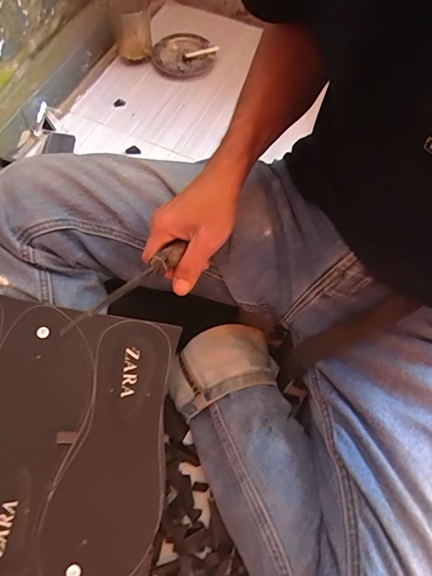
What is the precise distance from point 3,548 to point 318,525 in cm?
27.6

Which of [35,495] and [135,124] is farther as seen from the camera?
[135,124]

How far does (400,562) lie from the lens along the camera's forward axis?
0.32m

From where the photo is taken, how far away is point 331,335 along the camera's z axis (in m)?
0.41

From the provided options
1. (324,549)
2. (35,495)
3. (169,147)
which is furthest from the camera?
(169,147)

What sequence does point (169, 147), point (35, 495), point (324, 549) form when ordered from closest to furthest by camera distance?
point (324, 549)
point (35, 495)
point (169, 147)

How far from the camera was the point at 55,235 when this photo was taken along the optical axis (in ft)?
1.35

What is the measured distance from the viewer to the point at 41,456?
0.38 m

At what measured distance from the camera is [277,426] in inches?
16.44

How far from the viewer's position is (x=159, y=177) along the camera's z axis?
45.2 cm

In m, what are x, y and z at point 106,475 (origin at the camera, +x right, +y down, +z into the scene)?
(-0.102, 0.173, 0.382)

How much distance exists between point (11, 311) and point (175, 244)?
180 millimetres

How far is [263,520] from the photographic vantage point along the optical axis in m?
0.36

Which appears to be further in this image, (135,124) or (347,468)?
(135,124)

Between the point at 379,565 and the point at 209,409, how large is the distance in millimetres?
205

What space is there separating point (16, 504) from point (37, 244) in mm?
243

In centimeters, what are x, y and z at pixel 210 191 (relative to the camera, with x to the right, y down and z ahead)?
(-0.5, -8.8, 37.7)

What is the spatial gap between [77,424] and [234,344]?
0.19 metres

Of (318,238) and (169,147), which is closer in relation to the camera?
(318,238)

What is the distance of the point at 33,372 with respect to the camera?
1.314 feet

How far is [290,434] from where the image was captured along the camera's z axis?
1.373 feet

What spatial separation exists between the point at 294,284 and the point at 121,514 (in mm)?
275

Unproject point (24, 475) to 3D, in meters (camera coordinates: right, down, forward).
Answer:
(-0.176, 0.172, 0.379)
